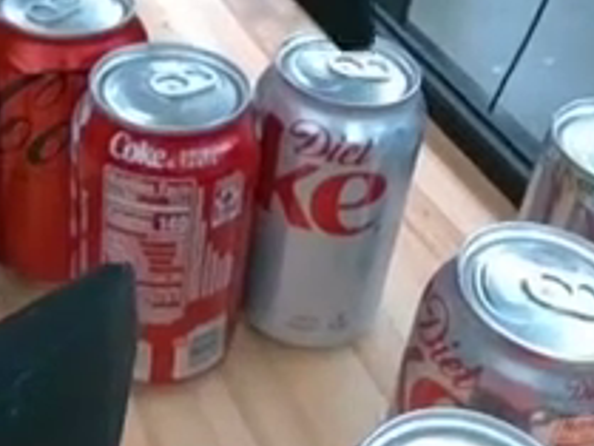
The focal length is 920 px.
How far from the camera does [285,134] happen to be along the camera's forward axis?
1.080 feet

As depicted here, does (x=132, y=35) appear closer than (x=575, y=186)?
No

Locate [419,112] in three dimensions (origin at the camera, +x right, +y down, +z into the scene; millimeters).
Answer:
(45, -41, 338)

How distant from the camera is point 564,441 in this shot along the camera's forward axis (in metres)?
0.25

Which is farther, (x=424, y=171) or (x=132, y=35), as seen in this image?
(x=424, y=171)

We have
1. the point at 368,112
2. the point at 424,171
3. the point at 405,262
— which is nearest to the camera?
the point at 368,112

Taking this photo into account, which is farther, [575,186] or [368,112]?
[368,112]

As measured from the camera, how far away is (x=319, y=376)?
0.38 m

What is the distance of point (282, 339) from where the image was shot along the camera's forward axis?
0.39 m

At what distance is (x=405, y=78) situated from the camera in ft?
1.11

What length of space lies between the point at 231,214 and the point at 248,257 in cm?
5.4

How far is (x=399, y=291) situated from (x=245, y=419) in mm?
102

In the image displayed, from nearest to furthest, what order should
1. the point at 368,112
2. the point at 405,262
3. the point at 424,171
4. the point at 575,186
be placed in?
the point at 575,186, the point at 368,112, the point at 405,262, the point at 424,171

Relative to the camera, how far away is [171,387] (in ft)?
1.20

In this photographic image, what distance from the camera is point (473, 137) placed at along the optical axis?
0.51m

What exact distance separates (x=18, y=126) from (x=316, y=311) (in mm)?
136

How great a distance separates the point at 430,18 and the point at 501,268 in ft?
7.38

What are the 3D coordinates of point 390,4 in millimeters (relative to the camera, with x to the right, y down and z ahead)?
(70, -163, 671)

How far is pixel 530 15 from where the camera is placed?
99.01 inches

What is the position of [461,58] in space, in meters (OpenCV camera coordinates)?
(0.414, -0.415, 2.275)

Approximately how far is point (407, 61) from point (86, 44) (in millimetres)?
119

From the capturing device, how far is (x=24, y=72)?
0.33 metres

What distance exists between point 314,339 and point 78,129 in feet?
0.45
